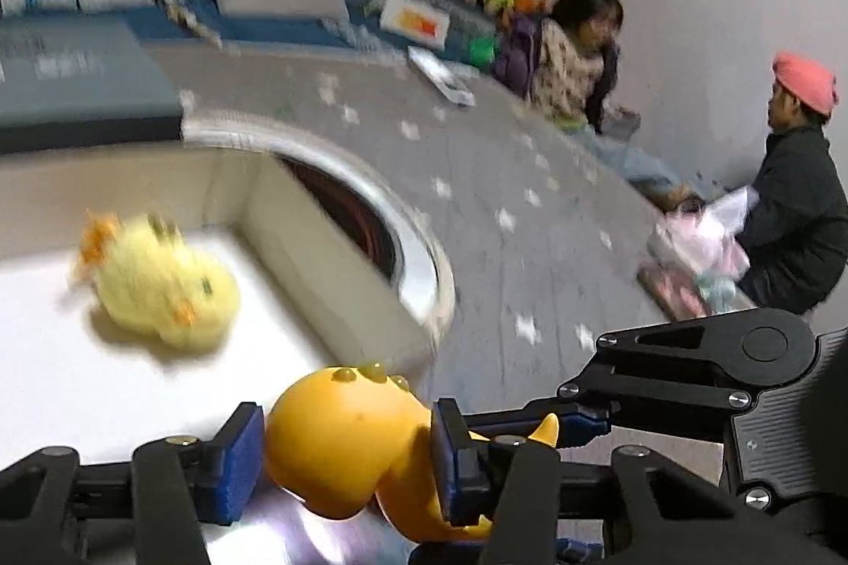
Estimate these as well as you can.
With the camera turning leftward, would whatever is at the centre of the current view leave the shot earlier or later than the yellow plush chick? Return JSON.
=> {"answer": "earlier"}
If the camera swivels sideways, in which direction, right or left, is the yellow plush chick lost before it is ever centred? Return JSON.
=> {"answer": "right"}
